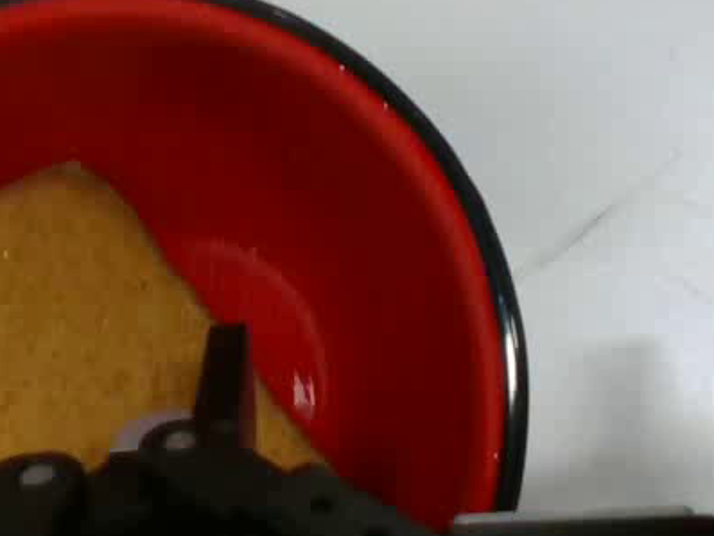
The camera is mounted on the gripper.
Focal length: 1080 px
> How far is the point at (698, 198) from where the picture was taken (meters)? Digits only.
0.27
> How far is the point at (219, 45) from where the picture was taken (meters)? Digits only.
0.21
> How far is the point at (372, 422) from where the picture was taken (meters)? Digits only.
0.25
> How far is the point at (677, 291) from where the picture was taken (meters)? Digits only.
0.26
